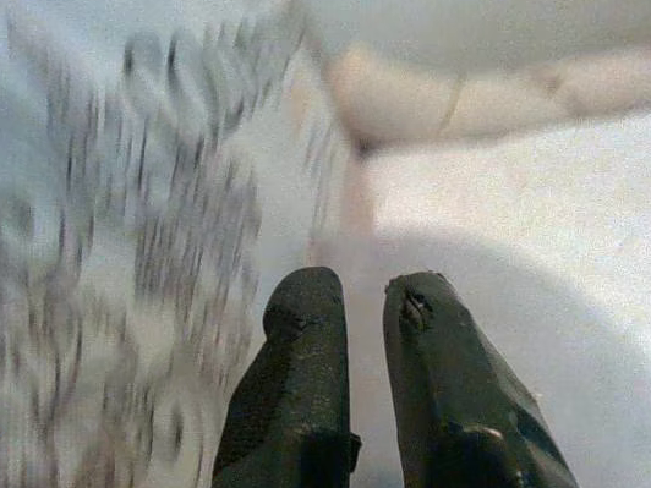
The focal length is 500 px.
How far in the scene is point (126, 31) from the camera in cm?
17.8

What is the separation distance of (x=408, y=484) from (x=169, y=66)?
0.600 feet

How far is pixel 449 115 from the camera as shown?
3.134 ft

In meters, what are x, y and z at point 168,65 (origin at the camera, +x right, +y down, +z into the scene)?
(-0.062, -0.071, 0.200)

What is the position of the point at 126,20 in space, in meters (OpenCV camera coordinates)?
(-0.071, -0.080, 0.180)

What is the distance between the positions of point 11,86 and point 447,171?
0.792m

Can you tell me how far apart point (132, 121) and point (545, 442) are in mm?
149

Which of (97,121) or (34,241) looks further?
(97,121)

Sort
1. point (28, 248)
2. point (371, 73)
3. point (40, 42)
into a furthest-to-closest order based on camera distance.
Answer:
point (371, 73), point (40, 42), point (28, 248)

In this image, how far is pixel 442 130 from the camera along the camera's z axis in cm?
96.3

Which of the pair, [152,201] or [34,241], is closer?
[34,241]

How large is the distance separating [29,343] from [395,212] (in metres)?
0.673

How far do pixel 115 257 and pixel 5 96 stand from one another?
4.7 centimetres

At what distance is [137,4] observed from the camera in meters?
0.192

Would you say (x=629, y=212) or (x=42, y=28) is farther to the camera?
(x=629, y=212)

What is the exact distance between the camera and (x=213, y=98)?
242mm

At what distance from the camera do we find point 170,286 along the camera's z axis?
6.45 inches

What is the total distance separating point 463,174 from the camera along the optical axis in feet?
2.751

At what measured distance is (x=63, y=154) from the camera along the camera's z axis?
0.131m

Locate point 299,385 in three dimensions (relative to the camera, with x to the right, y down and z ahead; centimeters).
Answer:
(-0.3, 1.9, 6.6)

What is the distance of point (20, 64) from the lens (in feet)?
0.421

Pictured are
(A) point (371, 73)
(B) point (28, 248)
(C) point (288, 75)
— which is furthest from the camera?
(A) point (371, 73)

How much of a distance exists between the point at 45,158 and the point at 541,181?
2.517 ft
